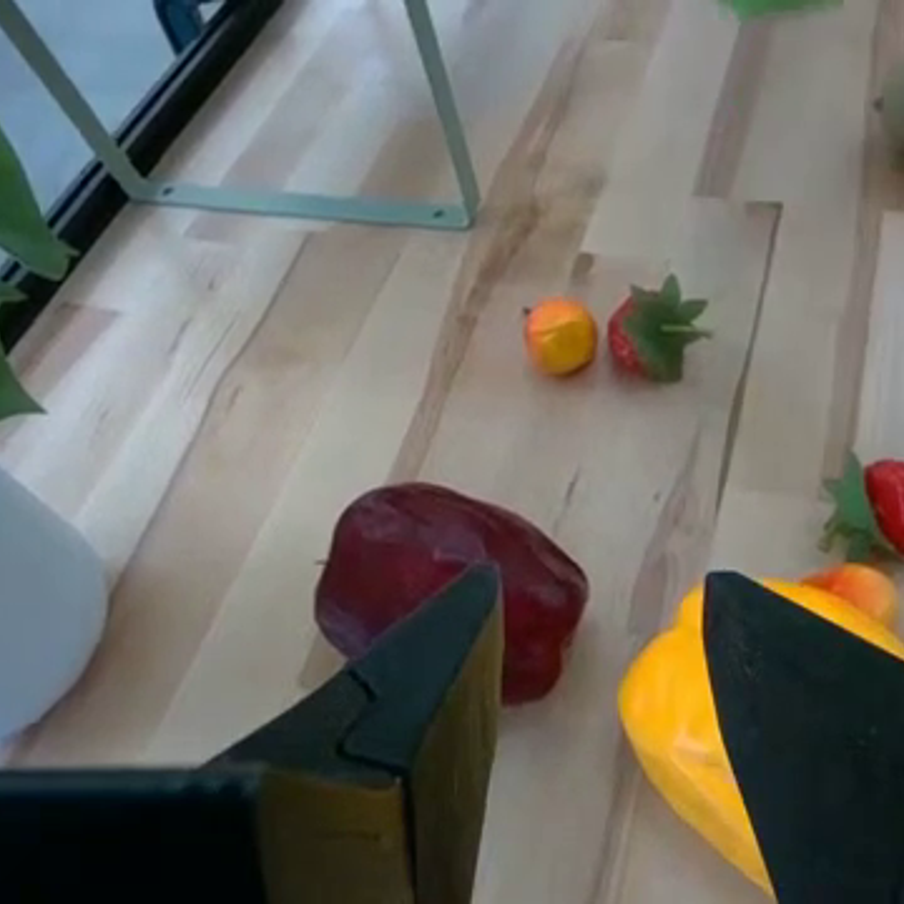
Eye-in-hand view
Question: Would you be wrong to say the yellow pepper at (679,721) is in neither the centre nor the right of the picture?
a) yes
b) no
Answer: a

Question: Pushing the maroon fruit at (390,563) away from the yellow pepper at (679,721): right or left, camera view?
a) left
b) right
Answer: a

